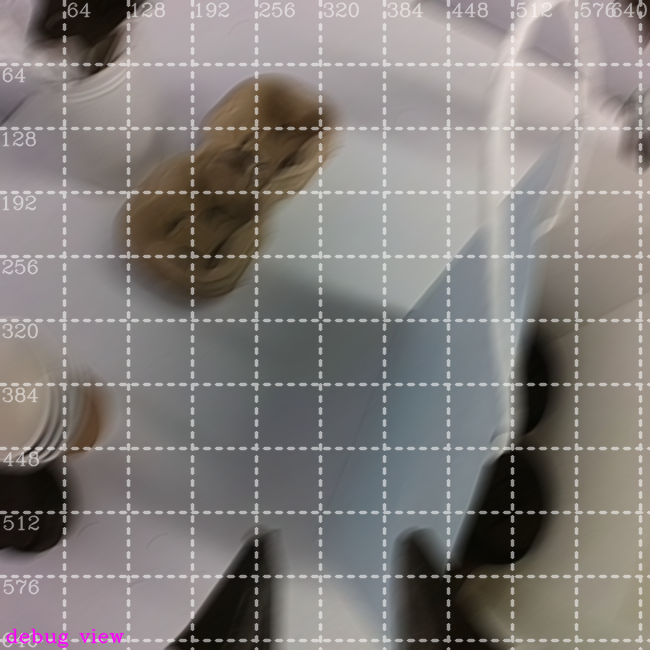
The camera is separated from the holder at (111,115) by 318 mm.
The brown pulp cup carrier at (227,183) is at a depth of 352 mm.
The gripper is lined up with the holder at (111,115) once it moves 188 mm to the left and 100 mm up.
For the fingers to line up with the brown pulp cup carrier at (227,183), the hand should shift 93 mm to the left.
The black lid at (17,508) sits 328 mm from the gripper's fingertips.
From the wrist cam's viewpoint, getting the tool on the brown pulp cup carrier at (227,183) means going up.
